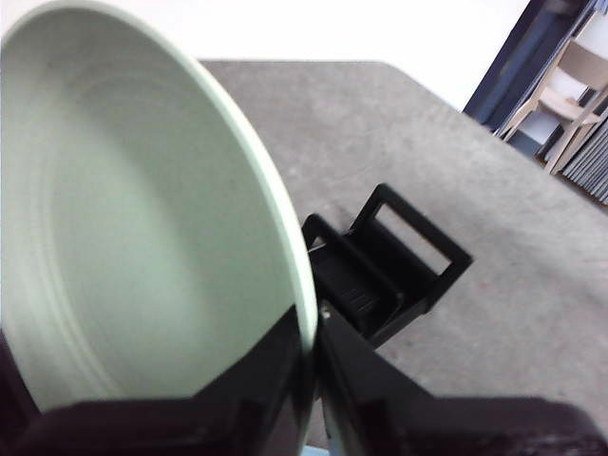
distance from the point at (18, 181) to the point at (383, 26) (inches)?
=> 35.2 in
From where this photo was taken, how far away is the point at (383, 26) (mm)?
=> 932 mm
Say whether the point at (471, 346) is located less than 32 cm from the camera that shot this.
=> No
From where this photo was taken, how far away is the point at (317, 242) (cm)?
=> 37.2 cm
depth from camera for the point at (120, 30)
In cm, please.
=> 13.4 cm
